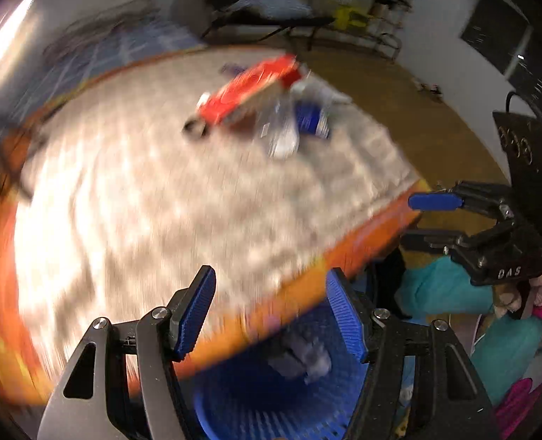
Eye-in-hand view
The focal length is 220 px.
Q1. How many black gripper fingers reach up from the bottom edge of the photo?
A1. Two fingers

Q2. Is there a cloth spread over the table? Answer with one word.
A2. Yes

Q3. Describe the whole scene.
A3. A table with a pale cloth and a wooden edge fills much of the view, with a small group of items, including a red one, near its far end. A blue container sits below the near edge of the table. Black gripper fingers reach in from the bottom, and another black gripper is at the right beside someone in teal clothing.

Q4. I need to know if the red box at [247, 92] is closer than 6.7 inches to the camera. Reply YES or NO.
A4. NO.

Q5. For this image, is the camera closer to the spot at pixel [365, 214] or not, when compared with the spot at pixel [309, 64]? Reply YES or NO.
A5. YES.

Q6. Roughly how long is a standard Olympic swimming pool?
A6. A standard Olympic swimming pool is 50 metres long.

